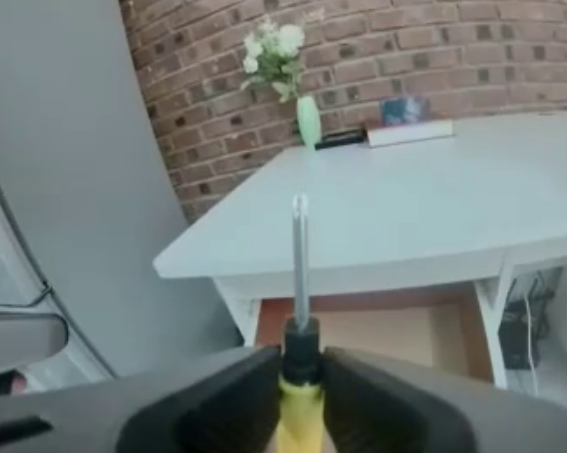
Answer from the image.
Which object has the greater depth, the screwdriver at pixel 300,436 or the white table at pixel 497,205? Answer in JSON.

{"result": "white table"}

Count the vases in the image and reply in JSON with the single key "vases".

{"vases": 1}

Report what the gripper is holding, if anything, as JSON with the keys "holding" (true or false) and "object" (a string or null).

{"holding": true, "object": "screwdriver"}

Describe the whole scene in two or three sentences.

A gripper holds a screwdriver with a yellow and black handle upright in front of a white desk with an open drawer. On the desk, near a brick wall, are a pale green vase of white flowers, a book-like item with a blue object on it, and a dark flat item. A large plain grey surface stands to the left, and some cables hang under the desk on the right.

